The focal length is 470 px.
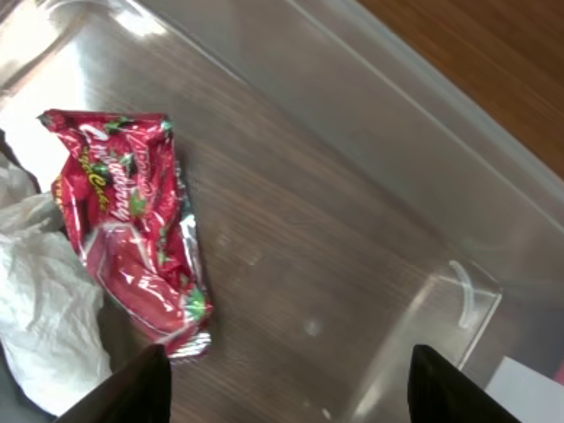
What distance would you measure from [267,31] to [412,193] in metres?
0.11

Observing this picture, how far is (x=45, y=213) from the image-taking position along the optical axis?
0.653 ft

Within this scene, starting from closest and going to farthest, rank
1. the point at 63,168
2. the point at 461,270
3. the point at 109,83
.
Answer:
the point at 63,168
the point at 109,83
the point at 461,270

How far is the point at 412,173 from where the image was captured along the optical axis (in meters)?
0.22

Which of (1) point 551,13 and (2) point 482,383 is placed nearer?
(2) point 482,383

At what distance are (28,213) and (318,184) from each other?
134mm

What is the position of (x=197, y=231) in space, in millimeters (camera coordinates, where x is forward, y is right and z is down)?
(233, -41, 9)

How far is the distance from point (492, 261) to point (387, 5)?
0.495 feet

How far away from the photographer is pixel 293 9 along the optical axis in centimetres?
16.3

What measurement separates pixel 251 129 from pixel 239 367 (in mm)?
120

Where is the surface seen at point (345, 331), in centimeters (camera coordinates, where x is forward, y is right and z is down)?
(24.8, 3.4, 6.3)

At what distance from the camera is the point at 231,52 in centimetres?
22.9

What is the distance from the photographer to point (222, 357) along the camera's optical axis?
23.6cm

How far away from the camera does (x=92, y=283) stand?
0.641ft

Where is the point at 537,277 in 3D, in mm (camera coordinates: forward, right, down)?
(231, 128, 33)

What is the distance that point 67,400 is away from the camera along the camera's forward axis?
6.97 inches

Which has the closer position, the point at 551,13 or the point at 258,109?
the point at 258,109

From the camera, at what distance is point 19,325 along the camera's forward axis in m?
0.17

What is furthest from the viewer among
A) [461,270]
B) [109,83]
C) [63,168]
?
[461,270]

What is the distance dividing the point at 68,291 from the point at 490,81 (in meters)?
0.24

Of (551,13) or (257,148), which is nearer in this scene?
(257,148)

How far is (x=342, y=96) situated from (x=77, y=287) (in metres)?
0.13

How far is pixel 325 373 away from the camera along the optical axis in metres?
0.25
